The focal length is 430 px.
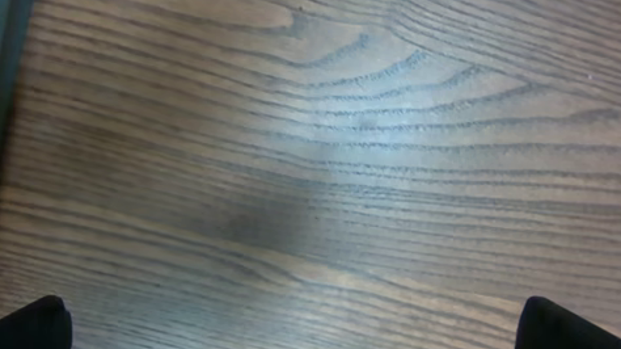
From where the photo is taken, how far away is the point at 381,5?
218 millimetres

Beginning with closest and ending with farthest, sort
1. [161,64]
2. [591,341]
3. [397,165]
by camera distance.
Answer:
[591,341]
[161,64]
[397,165]

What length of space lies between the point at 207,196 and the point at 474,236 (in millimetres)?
147

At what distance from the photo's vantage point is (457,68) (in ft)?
0.744

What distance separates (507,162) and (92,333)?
24.2 cm

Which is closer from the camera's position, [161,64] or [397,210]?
[161,64]

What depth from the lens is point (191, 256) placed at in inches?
8.75

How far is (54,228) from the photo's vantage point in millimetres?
212

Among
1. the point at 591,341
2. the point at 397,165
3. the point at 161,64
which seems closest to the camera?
the point at 591,341

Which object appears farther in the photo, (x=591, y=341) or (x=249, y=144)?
(x=249, y=144)

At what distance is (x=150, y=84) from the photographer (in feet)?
0.686

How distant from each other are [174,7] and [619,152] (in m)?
0.251

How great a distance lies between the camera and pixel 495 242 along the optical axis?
0.242 metres

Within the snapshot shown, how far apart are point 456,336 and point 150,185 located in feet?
0.620

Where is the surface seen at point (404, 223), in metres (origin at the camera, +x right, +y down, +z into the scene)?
(0.050, 0.027, 0.234)

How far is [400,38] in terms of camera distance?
22.1cm

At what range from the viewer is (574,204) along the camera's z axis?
0.801 feet

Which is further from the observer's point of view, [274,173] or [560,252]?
[560,252]

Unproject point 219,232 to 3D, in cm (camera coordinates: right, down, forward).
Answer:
(-4.8, 3.1, 22.3)

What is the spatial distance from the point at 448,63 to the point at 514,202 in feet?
0.278

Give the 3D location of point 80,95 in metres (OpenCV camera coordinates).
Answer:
(-0.115, -0.040, 0.206)

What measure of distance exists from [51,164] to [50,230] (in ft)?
0.112

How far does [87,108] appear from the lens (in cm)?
20.7
